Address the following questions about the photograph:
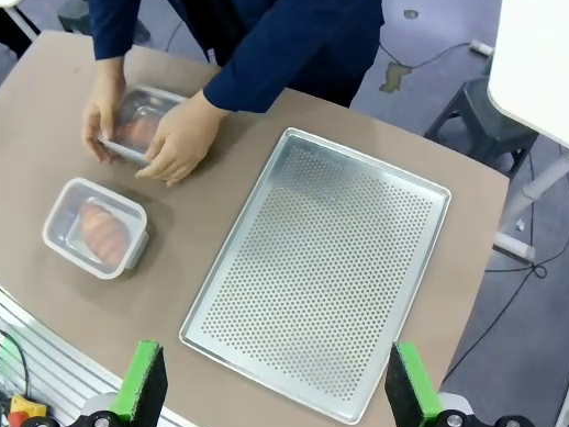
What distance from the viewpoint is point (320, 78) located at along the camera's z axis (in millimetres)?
753

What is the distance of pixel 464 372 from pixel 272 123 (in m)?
1.188

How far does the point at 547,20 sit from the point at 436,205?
0.646 metres

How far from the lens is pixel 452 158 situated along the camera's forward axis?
65.8 cm

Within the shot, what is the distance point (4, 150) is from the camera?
2.501ft

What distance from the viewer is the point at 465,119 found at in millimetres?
1262

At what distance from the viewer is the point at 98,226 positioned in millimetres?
628

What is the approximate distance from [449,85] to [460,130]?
0.278m

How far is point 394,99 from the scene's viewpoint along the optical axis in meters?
1.731

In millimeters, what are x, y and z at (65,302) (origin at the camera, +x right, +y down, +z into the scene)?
(-397, 157, 633)

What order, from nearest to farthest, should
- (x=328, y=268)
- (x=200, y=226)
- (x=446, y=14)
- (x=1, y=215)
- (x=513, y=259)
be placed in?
(x=328, y=268) → (x=200, y=226) → (x=1, y=215) → (x=513, y=259) → (x=446, y=14)

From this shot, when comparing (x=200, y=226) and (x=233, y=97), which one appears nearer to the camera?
(x=233, y=97)

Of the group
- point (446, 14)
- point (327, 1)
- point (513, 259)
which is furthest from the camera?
point (446, 14)

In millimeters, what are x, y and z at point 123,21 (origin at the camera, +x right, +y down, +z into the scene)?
(-283, -347, 614)

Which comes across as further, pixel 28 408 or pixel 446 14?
pixel 446 14

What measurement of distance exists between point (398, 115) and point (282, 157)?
1.192m

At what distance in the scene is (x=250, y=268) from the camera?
62.4 cm

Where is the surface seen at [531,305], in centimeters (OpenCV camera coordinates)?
(99.3, 35.3, 135.4)

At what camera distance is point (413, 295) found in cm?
57.7

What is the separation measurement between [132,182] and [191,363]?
342 mm

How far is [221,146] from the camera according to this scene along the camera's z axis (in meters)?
0.701

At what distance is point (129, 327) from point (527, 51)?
99.4 cm

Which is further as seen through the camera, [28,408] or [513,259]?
[513,259]
